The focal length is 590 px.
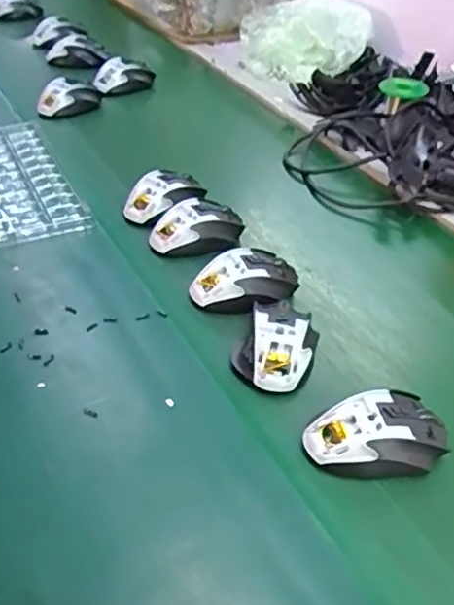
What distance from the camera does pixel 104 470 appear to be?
45.8 cm

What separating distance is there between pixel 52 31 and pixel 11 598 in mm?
1201

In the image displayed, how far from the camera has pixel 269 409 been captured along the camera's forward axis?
541 mm

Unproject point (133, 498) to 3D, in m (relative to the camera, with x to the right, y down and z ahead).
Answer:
(-0.073, 0.155, 0.443)

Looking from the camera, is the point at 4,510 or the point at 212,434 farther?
the point at 212,434

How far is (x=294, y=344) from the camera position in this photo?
0.562 m

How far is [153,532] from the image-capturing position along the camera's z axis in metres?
0.421

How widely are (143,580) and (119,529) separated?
0.152ft

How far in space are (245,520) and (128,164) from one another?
775 millimetres

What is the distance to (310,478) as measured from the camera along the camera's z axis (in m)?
0.484

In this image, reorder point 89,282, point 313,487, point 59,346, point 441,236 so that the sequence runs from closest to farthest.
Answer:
point 313,487 < point 59,346 < point 89,282 < point 441,236

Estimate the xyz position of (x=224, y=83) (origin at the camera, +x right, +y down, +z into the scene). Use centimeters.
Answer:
(-1.3, -40.8, 122.8)

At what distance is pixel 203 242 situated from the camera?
0.718 metres

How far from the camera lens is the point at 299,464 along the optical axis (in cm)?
49.3

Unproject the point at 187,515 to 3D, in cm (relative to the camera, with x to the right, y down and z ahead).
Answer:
(-3.0, 16.5, 43.6)

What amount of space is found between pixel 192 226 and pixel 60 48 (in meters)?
0.675

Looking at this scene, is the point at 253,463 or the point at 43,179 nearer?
the point at 253,463

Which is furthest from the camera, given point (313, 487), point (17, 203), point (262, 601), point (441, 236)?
point (441, 236)

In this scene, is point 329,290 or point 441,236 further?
point 441,236

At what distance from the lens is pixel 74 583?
378 millimetres

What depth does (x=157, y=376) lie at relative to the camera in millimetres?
538

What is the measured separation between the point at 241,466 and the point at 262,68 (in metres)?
0.909

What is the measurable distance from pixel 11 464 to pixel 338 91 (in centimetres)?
81.2
